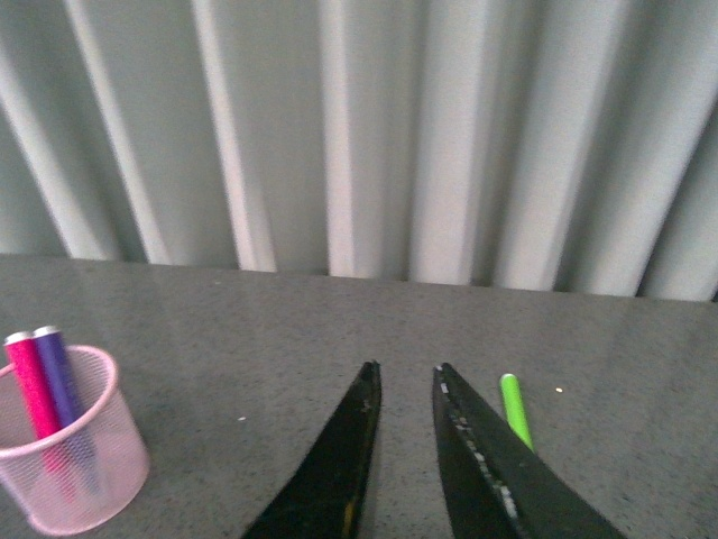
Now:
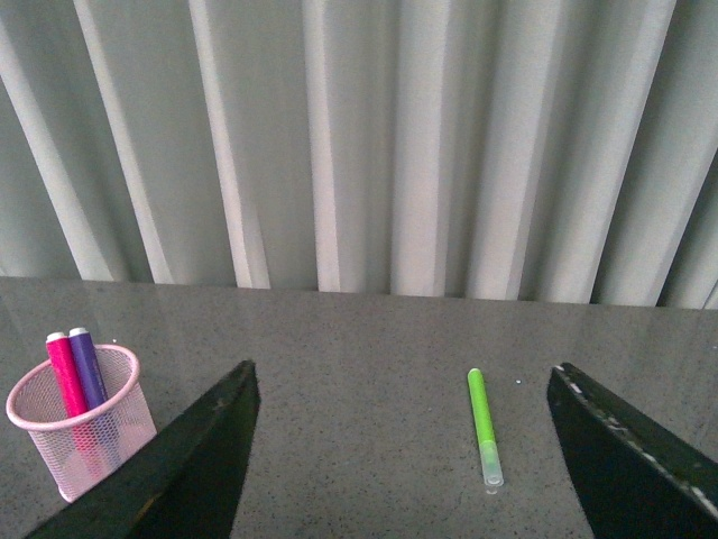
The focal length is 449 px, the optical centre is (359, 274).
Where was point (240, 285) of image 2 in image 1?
[243, 267]
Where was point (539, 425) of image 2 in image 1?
[586, 444]
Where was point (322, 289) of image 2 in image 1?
[334, 273]
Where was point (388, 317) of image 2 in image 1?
[408, 308]
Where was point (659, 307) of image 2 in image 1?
[714, 302]
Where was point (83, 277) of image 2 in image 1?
[72, 256]
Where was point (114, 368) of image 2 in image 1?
[90, 374]
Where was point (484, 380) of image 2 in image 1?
[519, 386]
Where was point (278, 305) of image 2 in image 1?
[285, 292]
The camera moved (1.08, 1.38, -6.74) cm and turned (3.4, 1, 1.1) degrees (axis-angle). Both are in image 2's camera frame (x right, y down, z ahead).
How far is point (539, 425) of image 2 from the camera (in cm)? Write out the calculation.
Same point in image 1: (586, 444)
Lens distortion: small
Without the rotation = (586, 444) rotated by (-3.4, -1, -1.1) degrees = (585, 469)
Disparity in x = 585 - 539 = 46 px
Pixels from centre = 585 - 359 = 226 px
Depth = (focal length · move right - pixels from centre · move ahead) / disparity = (449 · 1.08 - 226 · (-6.74)) / 46 = (484.92 - (-1523.24)) / 46 = 2008.16 / 46 = 43.7 cm
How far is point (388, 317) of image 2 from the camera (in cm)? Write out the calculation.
Same point in image 1: (408, 308)
Lens distortion: small
Without the rotation = (408, 308) rotated by (-3.4, -1, -1.1) degrees = (401, 334)
Disparity in y = 334 - 317 = 17 px
Pixels from centre = 334 - 274 = 60 px
Depth = (focal length · move down - pixels from centre · move ahead) / disparity = (449 · 1.38 - 60 · (-6.74)) / 17 = (619.62 - (-404.4)) / 17 = 1024.02 / 17 = 60.2 cm
